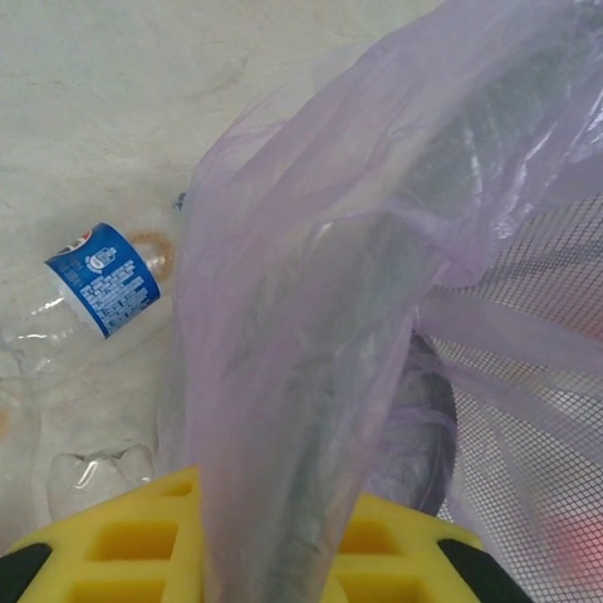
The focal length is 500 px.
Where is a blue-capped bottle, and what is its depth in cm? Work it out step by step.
Position in the image: (52, 313)
Edges: (9, 351), (174, 248)
Span in the image = √((174 − 9)² + (351 − 248)²) = 195 px
Physical span ≈ 12.4 cm
Distance = focal length × physical span ÷ span in the image = 500 × 12.4 ÷ 195 = 31.8 cm
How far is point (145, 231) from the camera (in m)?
0.335
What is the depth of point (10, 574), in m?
0.056
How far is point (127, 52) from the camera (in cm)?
34.8
